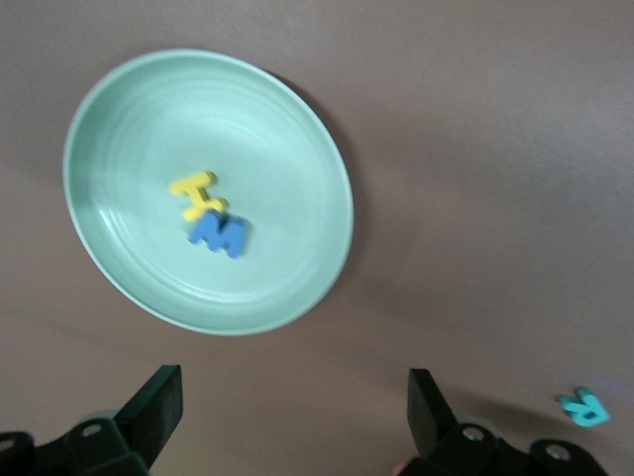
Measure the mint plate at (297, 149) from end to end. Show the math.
Real size ~ 19.8 cm
Edges: (98, 82), (317, 301)
Size in the image = sqrt((317 - 98)**2 + (301 - 82)**2) = 310 px
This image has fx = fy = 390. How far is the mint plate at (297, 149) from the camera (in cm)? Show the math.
Depth = focal length * real size / size in the image = 390 * 19.8 / 310 = 24.9 cm
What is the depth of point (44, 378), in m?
0.380
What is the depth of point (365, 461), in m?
0.385
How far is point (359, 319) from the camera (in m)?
0.316
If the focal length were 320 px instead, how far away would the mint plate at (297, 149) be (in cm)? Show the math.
Depth = focal length * real size / size in the image = 320 * 19.8 / 310 = 20.4 cm
